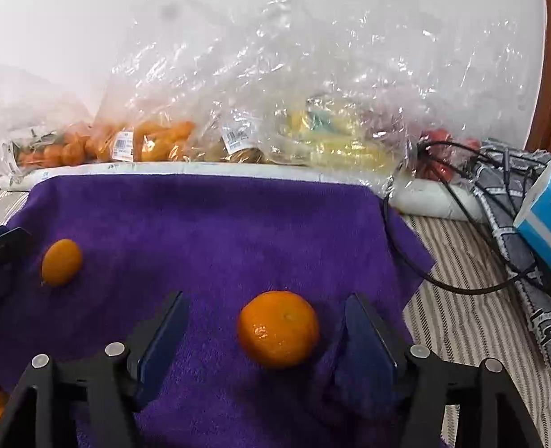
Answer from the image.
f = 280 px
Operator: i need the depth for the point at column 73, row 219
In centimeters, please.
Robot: The depth is 22.5 cm.
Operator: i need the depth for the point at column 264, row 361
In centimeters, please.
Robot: The depth is 12.0 cm.
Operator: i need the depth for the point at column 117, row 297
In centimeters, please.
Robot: The depth is 16.6 cm.
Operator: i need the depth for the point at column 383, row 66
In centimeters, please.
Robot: The depth is 22.4 cm.
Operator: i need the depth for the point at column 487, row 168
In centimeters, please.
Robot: The depth is 21.7 cm.
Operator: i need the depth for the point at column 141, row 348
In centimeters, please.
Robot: The depth is 7.0 cm.
